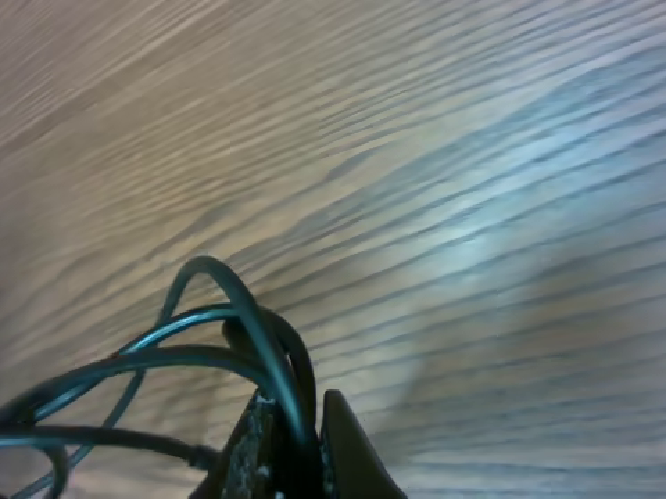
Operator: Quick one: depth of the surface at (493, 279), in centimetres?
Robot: 16.2 centimetres
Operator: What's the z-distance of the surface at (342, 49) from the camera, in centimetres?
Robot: 18.8 centimetres
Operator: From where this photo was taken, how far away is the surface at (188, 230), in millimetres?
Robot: 220 millimetres
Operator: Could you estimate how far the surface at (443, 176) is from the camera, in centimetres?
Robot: 17.0 centimetres
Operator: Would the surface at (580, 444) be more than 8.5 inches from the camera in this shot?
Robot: no
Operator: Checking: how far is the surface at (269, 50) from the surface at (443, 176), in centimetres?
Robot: 10.0 centimetres
